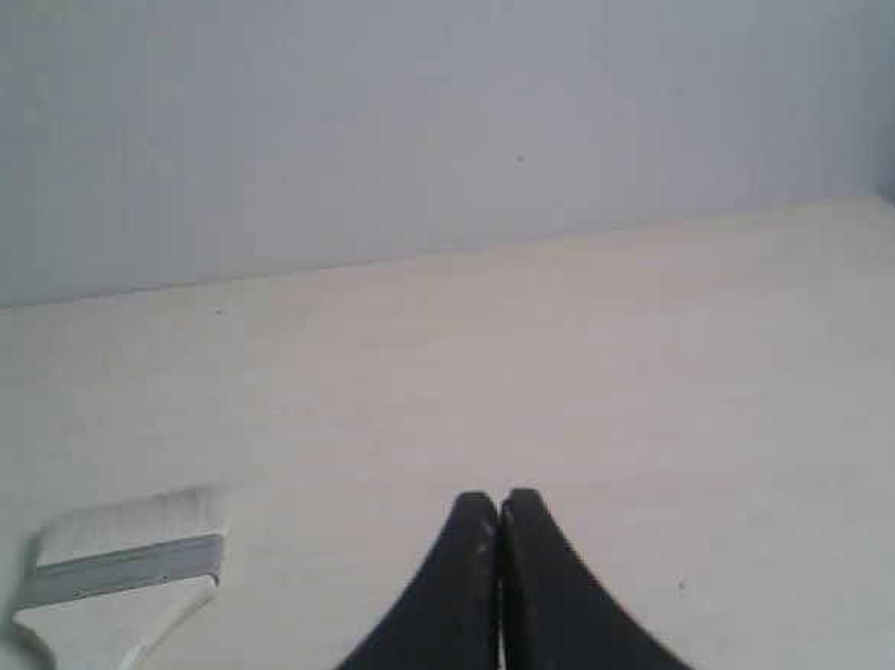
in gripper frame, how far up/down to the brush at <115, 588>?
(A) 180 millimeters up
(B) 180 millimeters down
B
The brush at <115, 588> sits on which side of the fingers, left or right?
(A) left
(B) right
A
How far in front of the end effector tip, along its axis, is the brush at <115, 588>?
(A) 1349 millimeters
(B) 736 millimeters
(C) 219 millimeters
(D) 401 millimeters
C
